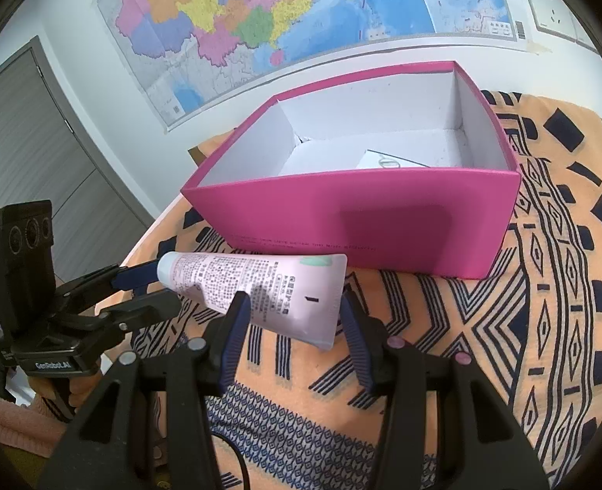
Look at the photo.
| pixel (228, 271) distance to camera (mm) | 144 |
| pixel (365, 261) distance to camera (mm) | 199 |
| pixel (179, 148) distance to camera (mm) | 694 |
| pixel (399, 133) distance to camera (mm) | 309 |
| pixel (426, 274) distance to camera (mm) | 177 |
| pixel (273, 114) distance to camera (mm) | 345 |
